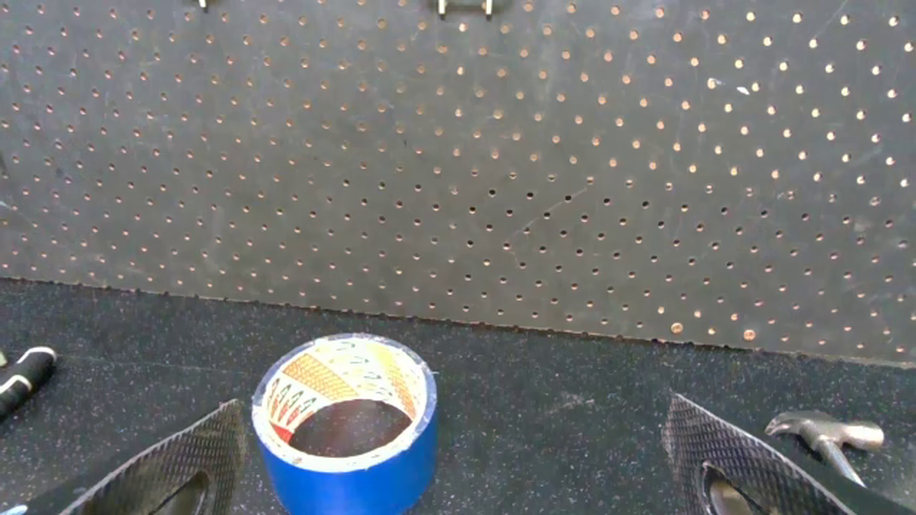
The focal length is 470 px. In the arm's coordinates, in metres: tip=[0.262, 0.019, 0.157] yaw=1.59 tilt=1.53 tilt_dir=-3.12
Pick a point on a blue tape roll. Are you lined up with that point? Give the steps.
Blue tape roll: at (347, 421)
Spot straight below the gripper: below the picture
Offset right in the picture ≈ -0.063 m
Offset up in the picture ≈ 0.121 m
Picture right, in the arm's axes = (cos(yaw), sin(yaw)) = (cos(1.59), sin(1.59)) = (-0.019, 1.000)
Picture up, in the arm's axes = (-sin(yaw), cos(yaw)) = (-1.000, -0.019)
Move = offset right × picture right + offset up × picture up = -0.063 × (-0.019, 1.000) + 0.121 × (-1.000, -0.019) = (-0.120, -0.065) m
Target = tip + move = (0.262, 0.019) + (-0.120, -0.065) = (0.142, -0.046) m
Length of the move = √((-0.120)² + (-0.065)²) = 0.136 m
Lined up (within 0.02 m)? 0.136 ≥ 0.02, so no
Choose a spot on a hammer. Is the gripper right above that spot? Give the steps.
Hammer: at (823, 431)
Spot straight below the gripper: below the picture
Offset right in the picture ≈ 0.210 m
Offset up in the picture ≈ 0.111 m
Picture right, in the arm's axes = (cos(yaw), sin(yaw)) = (cos(1.59), sin(1.59)) = (-0.019, 1.000)
Picture up, in the arm's axes = (-sin(yaw), cos(yaw)) = (-1.000, -0.019)
Move = offset right × picture right + offset up × picture up = 0.210 × (-0.019, 1.000) + 0.111 × (-1.000, -0.019) = (-0.115, 0.208) m
Target = tip + move = (0.262, 0.019) + (-0.115, 0.208) = (0.147, 0.227) m
Length of the move = √((-0.115)² + 0.208²) = 0.238 m
Lined up (within 0.02 m)? 0.238 ≥ 0.02, so no
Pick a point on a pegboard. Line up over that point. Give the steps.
Pegboard: at (473, 172)
Spot straight below the gripper: below the picture
Offset right in the picture ≈ 0.007 m
Offset up in the picture ≈ 0.231 m
Picture right, in the arm's axes = (cos(yaw), sin(yaw)) = (cos(1.59), sin(1.59)) = (-0.019, 1.000)
Picture up, in the arm's axes = (-sin(yaw), cos(yaw)) = (-1.000, -0.019)
Move = offset right × picture right + offset up × picture up = 0.007 × (-0.019, 1.000) + 0.231 × (-1.000, -0.019) = (-0.231, 0.003) m
Target = tip + move = (0.262, 0.019) + (-0.231, 0.003) = (0.031, 0.022) m
Length of the move = √((-0.231)² + 0.003²) = 0.231 m
Lined up before the move (within 0.02 m)? 0.231 ≥ 0.02, so no
